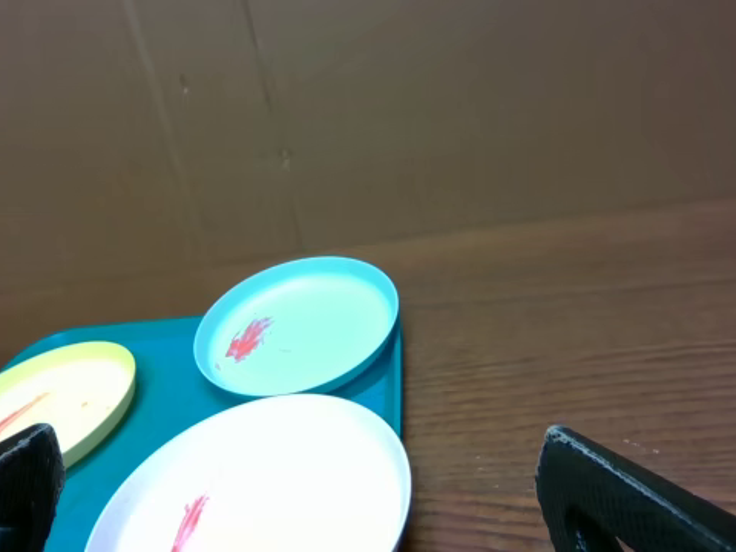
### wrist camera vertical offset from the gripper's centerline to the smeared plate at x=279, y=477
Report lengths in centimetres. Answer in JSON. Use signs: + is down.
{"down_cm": 17.6}

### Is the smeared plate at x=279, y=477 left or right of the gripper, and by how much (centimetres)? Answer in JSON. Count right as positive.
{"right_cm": -1.2}

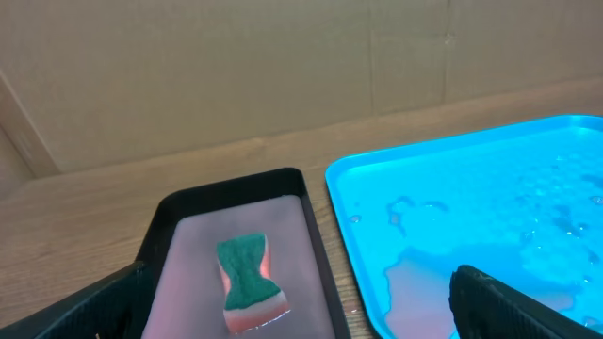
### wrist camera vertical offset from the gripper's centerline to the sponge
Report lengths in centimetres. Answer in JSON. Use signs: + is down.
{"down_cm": 13.9}

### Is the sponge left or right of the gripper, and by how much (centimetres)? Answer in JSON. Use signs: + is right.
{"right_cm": -3.9}

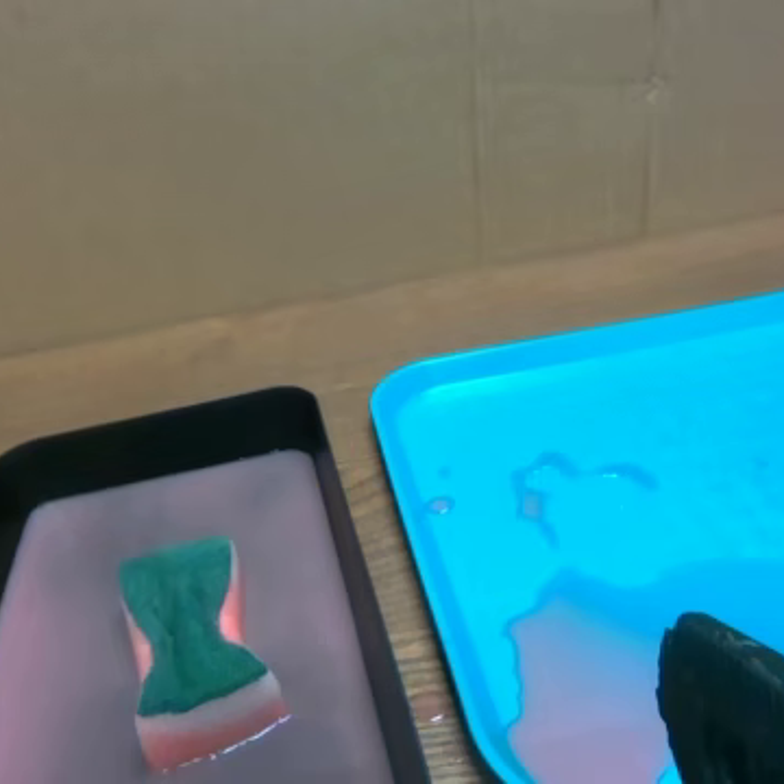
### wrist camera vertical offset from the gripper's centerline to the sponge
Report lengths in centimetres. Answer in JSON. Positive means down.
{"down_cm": 13.9}

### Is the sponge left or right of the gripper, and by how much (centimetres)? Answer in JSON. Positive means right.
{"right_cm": -3.8}

